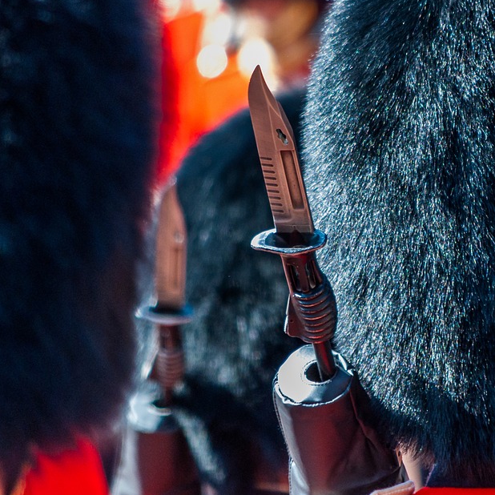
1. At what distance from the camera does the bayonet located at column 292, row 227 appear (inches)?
48.8 in
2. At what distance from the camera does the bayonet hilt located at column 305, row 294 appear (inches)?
49.0 in
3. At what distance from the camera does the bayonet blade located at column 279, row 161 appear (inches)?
48.7 in
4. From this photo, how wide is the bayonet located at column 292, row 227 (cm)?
4.4 cm
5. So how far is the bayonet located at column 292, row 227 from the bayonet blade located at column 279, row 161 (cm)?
4.8 cm
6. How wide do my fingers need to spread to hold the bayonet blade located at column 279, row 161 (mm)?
27 mm
